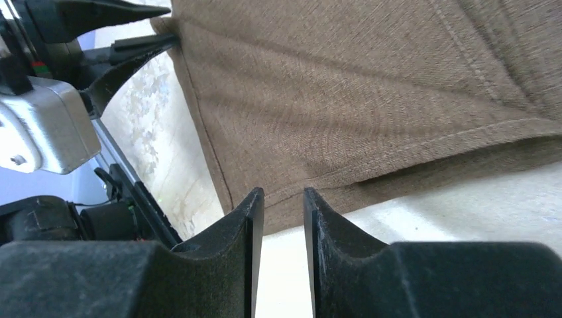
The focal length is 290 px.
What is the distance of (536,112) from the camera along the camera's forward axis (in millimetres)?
123

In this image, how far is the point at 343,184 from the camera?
18.3cm

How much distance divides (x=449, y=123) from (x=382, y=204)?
0.061 metres

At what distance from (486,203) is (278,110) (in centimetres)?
14.3

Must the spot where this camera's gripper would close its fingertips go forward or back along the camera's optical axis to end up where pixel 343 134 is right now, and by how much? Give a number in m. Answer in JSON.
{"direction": "forward", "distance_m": 0.033}

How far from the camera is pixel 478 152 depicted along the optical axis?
13.9 cm

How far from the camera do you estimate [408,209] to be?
0.167m

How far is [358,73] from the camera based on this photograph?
6.81 inches

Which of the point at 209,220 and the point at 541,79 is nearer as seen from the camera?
the point at 541,79

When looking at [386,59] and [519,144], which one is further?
[386,59]

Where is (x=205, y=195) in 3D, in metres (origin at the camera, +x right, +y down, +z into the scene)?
(-0.086, 0.033, 0.307)

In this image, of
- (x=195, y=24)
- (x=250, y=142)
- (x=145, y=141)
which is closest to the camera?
(x=250, y=142)

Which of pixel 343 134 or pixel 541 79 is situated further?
pixel 343 134

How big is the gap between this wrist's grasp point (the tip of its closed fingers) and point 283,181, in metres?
0.068

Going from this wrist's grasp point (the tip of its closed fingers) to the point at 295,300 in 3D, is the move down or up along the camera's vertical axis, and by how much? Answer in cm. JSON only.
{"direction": "down", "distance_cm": 9.9}

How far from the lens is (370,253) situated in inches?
2.73

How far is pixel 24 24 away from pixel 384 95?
201 millimetres

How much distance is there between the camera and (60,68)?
7.12 inches

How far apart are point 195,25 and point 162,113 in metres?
0.125

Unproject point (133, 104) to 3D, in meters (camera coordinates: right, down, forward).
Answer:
(-0.211, -0.082, 0.395)

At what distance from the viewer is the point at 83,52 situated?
0.227m

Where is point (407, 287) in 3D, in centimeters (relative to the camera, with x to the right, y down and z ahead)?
(1.4, 1.4, 3.3)

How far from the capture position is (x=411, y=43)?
153 millimetres

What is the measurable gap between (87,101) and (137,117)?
22.6cm

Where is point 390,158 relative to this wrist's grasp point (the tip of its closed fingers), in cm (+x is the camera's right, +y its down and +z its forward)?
(5.9, -1.8, 0.9)

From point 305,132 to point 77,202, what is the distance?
65.9 cm

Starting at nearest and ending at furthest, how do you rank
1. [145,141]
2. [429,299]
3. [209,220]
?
1. [429,299]
2. [209,220]
3. [145,141]
